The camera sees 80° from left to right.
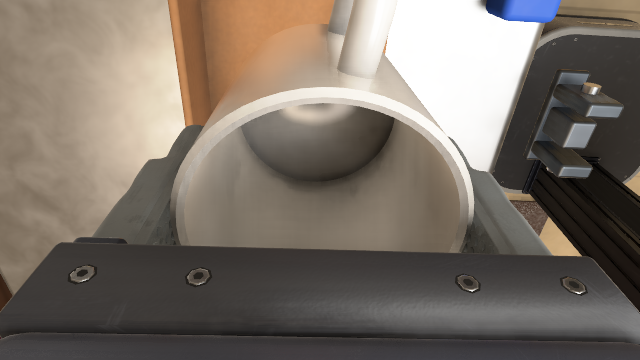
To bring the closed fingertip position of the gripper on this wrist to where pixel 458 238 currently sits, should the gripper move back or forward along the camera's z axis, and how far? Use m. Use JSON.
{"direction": "back", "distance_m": 0.046}

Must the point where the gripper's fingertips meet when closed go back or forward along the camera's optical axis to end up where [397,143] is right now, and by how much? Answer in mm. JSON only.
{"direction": "forward", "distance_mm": 21}

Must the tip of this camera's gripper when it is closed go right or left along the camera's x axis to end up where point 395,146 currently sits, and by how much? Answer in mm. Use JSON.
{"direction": "right", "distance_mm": 37}

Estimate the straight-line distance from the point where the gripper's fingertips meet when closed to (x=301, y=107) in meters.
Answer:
0.035

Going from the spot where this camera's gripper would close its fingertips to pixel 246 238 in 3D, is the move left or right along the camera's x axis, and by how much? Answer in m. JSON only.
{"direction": "left", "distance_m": 0.029}

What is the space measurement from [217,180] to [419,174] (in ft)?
0.262

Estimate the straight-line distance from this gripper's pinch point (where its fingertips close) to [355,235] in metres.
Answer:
0.041

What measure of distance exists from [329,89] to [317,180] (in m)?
0.122

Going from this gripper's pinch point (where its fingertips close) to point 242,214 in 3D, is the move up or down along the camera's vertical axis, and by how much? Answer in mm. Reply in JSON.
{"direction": "down", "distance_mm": 27}

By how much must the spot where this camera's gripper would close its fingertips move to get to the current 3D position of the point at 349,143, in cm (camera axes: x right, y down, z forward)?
(1.6, -0.7, 3.6)

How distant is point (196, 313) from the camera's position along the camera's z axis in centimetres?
6.3

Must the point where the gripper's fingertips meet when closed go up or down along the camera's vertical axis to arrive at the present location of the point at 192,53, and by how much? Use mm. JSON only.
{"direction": "up", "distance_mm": 103}

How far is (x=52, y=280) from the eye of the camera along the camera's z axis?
6.8 centimetres

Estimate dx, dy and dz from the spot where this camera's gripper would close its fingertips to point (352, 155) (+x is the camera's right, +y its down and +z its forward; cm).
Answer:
(1.8, -0.1, 4.0)

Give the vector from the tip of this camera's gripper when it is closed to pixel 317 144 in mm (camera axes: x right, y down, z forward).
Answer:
(-1, -6, 36)

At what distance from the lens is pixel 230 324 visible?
62mm

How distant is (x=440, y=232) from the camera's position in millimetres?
129

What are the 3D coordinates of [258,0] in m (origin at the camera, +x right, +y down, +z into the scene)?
(-0.059, -0.173, 0.368)

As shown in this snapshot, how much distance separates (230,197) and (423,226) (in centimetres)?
7.8

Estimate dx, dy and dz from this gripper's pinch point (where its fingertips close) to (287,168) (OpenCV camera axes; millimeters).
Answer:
(-17, 6, 43)
